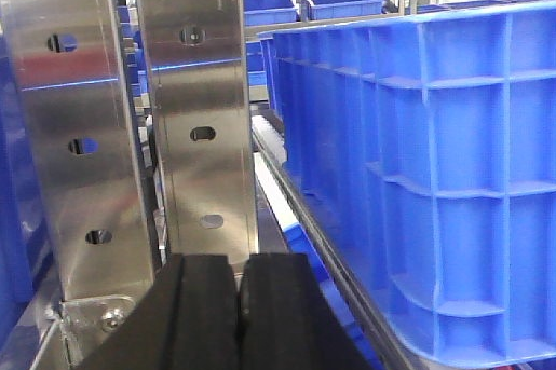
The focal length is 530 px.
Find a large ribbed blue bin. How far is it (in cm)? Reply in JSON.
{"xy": [446, 173], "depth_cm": 23.2}
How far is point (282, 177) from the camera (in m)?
0.60
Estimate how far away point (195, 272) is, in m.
0.10
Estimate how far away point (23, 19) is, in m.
0.23
